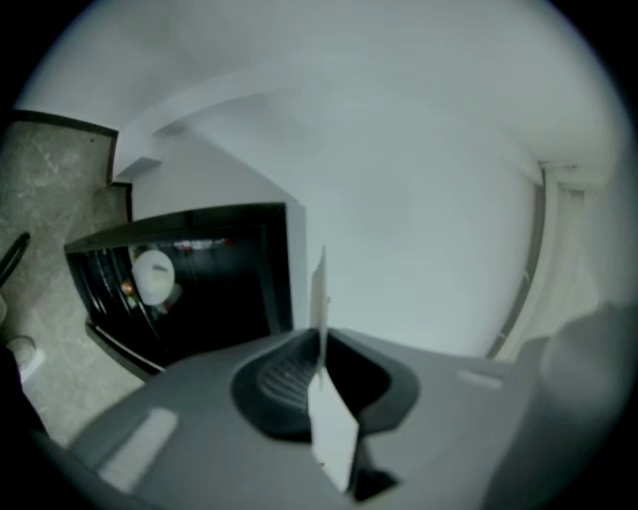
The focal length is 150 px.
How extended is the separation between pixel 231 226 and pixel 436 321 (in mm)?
894

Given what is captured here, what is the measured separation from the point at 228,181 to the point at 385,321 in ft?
2.70

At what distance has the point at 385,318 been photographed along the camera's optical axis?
23.20 inches

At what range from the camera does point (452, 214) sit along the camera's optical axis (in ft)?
1.56

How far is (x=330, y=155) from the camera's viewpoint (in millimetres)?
427

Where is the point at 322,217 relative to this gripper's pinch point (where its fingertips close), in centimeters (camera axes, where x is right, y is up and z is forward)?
(-0.1, 17.5, 37.2)

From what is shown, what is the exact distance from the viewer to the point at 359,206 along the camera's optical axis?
473mm

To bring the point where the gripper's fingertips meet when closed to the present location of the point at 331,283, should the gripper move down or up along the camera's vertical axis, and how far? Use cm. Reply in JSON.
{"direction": "down", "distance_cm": 5.1}

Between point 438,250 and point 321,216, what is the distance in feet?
1.59

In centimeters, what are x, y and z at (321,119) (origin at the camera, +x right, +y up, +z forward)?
(0.4, 44.2, 38.9)

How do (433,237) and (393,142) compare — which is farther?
(433,237)

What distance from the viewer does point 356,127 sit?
39.4cm

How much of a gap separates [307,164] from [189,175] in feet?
1.50

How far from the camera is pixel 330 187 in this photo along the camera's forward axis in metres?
0.46

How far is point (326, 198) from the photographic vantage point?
466 mm

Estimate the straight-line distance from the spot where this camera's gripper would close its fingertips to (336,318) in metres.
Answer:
0.52

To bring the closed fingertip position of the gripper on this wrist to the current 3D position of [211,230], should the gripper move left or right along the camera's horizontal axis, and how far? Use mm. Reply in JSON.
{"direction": "left", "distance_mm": 119}

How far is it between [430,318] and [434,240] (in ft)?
1.26

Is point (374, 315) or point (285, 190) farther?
point (374, 315)

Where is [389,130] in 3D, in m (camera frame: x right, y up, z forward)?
(0.232, 0.417, 0.394)

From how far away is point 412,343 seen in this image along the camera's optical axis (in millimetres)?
632

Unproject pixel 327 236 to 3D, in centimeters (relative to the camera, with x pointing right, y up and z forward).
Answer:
(2.4, 6.1, 49.8)

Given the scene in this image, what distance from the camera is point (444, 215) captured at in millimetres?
478

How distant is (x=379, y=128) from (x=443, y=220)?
411 mm

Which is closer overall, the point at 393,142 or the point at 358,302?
the point at 393,142
